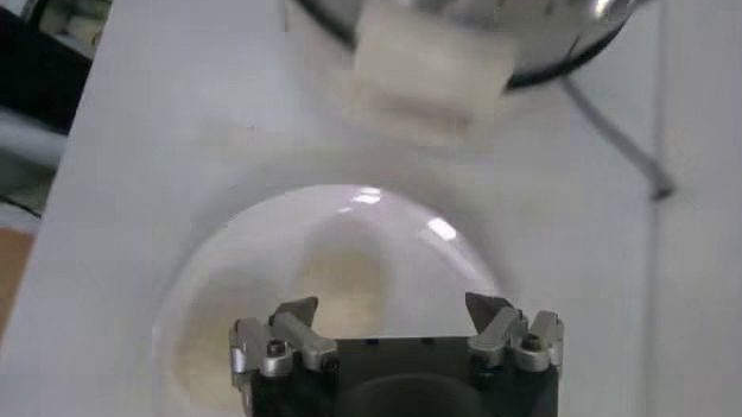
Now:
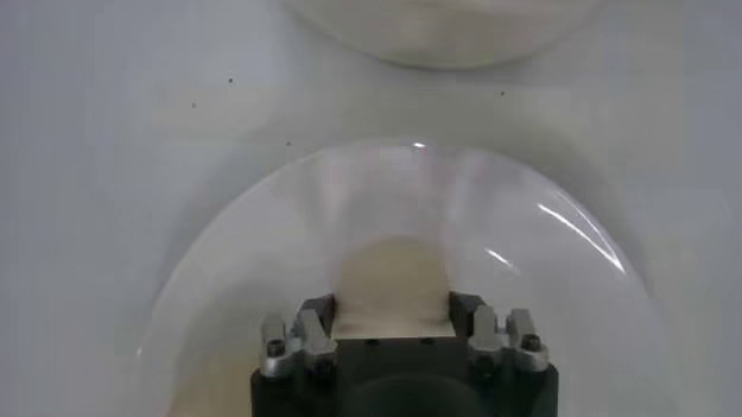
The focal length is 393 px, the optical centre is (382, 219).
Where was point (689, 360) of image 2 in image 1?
hidden
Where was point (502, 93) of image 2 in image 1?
[439, 165]
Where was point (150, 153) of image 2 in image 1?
[188, 167]
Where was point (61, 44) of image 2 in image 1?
[136, 80]
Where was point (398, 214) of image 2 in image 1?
[354, 237]
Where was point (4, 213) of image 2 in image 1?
[75, 193]
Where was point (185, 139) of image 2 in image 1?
[215, 161]
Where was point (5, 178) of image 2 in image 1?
[80, 168]
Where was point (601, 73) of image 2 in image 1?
[507, 163]
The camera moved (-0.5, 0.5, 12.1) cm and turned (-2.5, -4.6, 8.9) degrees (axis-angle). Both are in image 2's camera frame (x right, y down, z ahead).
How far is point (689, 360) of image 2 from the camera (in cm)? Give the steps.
Match in image 1: hidden, so can't triangulate
Depth ≈ 26.2 cm
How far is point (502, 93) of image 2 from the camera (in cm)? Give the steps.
Match in image 1: (439, 165)
Lens distortion: small
With the camera's turn undone = (439, 165) rotated by (2.5, 4.6, -8.9) degrees = (461, 136)
Parallax in y = 136 - 93 = 43 px
Pixels from centre = 136 - 219 = -83 px
Depth = (focal length · move down - pixels from centre · move ahead) / parallax = (393 · 0.5 - (-83) · 12.1) / 43 = (196.5 - (-1004.3)) / 43 = 1200.8 / 43 = 27.9 cm
